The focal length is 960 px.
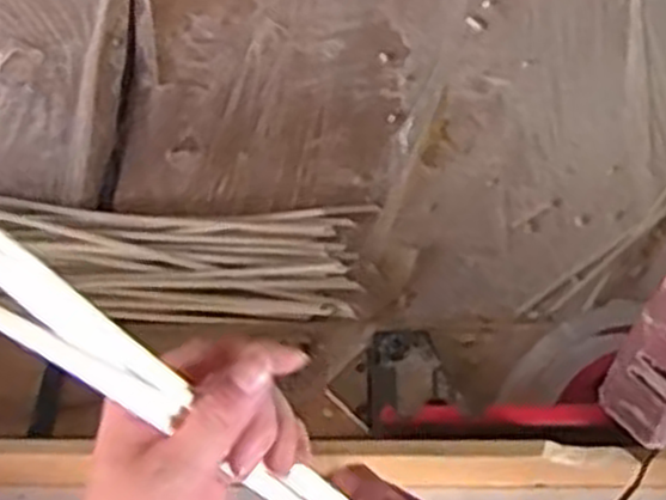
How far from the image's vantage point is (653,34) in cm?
107.2

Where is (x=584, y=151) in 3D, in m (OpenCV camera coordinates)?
(0.263, -0.104, 0.995)

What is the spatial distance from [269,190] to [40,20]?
1.299ft

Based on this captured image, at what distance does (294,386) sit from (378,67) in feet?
1.365

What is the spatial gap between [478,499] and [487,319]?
26.7 cm

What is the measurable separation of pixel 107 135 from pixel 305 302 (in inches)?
12.72

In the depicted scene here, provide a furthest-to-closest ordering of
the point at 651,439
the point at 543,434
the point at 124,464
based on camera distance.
the point at 543,434 > the point at 651,439 > the point at 124,464

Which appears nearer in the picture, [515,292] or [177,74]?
[515,292]

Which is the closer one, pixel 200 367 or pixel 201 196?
pixel 200 367

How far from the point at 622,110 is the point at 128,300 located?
1.818 ft

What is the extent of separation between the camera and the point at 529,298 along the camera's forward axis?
35.12 inches

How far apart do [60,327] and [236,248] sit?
55.2cm

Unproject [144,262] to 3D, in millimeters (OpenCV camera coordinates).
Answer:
(-177, 11, 907)

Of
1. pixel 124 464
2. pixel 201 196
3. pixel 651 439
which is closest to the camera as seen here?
pixel 124 464

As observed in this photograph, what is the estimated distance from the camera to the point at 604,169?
3.203 ft

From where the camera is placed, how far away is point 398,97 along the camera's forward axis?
105.6 cm

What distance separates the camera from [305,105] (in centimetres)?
105.6

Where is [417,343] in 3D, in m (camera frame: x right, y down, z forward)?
(0.073, 0.079, 0.821)

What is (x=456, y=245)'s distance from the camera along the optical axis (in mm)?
940

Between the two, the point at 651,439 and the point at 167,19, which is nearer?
the point at 651,439

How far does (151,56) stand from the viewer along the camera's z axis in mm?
1096

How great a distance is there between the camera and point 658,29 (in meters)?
1.075

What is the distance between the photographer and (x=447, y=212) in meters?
0.960
